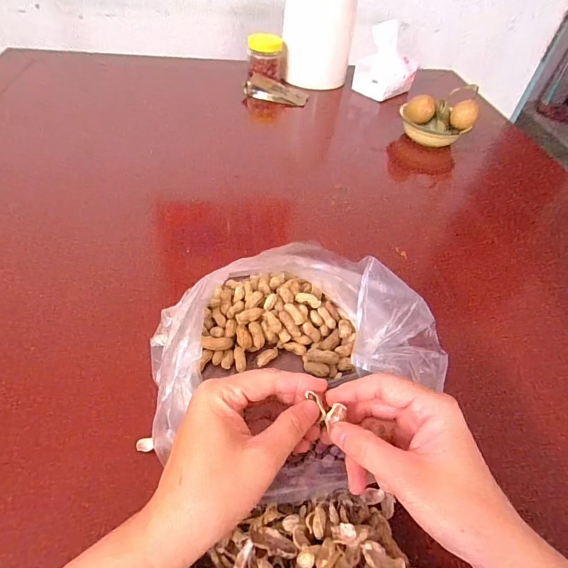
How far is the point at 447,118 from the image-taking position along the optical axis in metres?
0.66

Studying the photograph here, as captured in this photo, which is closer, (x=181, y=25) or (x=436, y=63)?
(x=181, y=25)

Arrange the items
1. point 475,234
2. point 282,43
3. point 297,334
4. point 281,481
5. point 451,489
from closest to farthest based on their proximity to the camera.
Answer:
point 451,489 < point 281,481 < point 297,334 < point 282,43 < point 475,234

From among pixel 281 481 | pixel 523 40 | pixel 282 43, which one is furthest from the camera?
pixel 523 40

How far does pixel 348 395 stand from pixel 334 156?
32.06 inches

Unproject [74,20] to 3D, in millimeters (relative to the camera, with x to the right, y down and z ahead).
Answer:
(-694, -872, 1188)

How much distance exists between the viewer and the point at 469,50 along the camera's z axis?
4.417ft

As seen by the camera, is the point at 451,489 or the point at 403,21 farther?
the point at 403,21

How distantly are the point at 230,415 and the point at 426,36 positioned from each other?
5.273ft

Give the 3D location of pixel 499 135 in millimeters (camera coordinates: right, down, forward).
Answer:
(491, -340, 821)

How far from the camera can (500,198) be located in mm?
828

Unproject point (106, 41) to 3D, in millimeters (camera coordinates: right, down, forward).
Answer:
(-611, -831, 1234)

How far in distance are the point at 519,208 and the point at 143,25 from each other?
129.8cm

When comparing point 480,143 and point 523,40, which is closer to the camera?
point 480,143

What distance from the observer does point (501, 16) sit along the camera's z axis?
4.095 feet

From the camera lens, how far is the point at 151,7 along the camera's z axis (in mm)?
1195

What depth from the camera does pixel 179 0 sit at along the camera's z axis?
1.19 metres

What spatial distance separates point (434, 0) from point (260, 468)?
162.2cm

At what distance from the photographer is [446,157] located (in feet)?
2.31

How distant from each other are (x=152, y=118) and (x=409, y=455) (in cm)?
92.0

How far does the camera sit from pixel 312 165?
3.187 feet

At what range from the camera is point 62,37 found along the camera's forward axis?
1208 mm

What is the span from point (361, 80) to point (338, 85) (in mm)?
55
